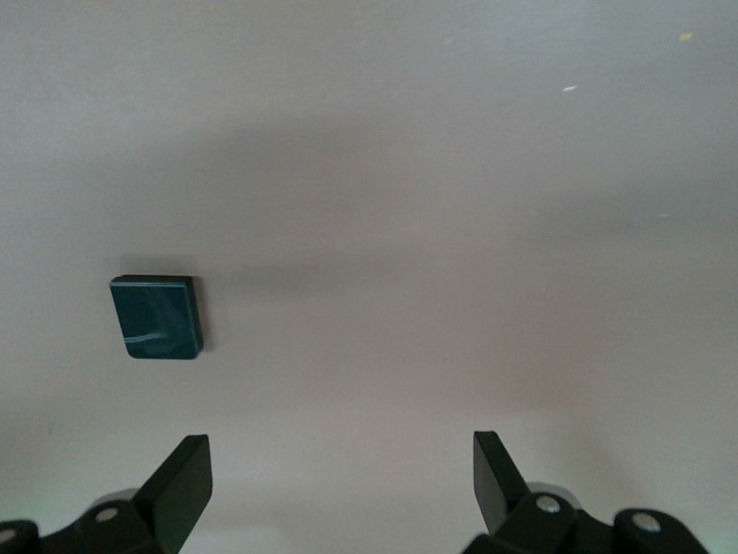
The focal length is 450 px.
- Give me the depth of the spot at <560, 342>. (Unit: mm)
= 424
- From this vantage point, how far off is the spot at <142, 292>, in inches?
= 15.6
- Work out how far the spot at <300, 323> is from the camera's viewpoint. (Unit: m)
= 0.426
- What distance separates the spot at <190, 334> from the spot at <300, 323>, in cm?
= 10.2
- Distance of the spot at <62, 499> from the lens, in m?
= 0.540
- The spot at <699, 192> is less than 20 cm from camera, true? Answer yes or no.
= No
